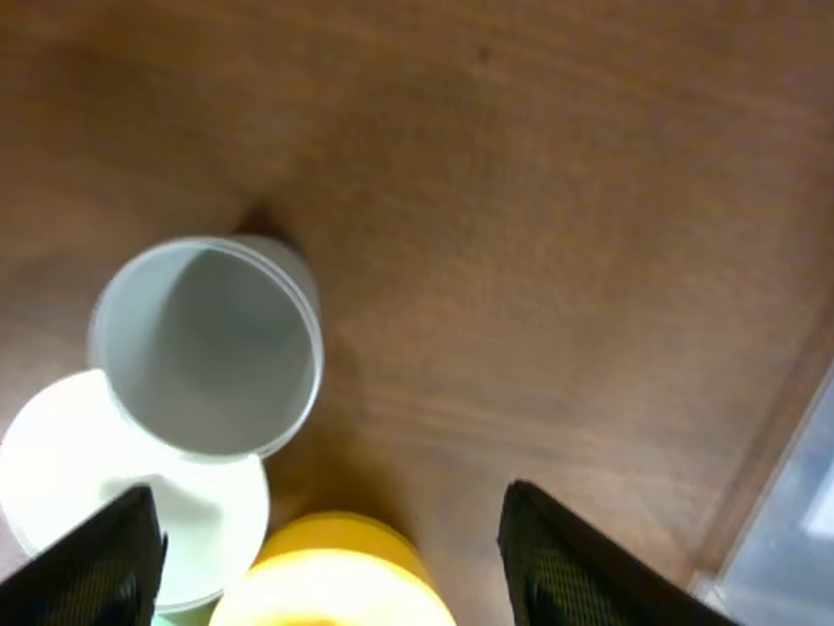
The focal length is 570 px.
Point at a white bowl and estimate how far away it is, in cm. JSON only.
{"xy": [66, 479], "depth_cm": 28.6}
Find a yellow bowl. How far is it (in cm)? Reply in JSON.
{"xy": [303, 588], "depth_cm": 25.2}
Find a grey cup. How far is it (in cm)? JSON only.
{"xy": [209, 350], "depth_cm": 26.6}
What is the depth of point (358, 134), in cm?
24.7
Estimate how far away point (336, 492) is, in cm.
29.5
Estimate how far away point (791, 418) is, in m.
0.265
